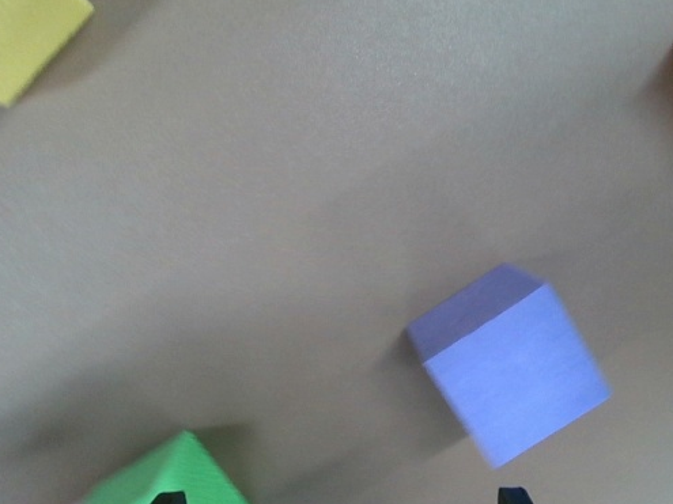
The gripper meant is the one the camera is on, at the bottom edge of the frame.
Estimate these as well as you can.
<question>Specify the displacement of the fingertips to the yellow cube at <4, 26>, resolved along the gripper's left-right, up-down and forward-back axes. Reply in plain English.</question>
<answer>For the tool tip to get to the yellow cube at <4, 26>, move it 130 mm to the left, 160 mm up and 53 mm forward.</answer>
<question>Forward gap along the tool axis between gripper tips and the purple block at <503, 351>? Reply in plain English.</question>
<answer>Projected onto the approach axis, the distance from the fingertips to the purple block at <503, 351> comes to 57 mm.</answer>
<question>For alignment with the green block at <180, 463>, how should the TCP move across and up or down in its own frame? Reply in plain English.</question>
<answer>The sideways and vertical offset from the gripper's axis to the green block at <180, 463> is 83 mm to the left and 26 mm down.</answer>
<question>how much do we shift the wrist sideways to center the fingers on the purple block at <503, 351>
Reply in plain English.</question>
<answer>To be in line with the purple block at <503, 351>, the fingertips should slide 63 mm to the right.</answer>
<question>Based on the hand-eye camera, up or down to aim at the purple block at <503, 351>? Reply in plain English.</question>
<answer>To face the purple block at <503, 351> head-on, the arm should shift in its camera frame up.</answer>
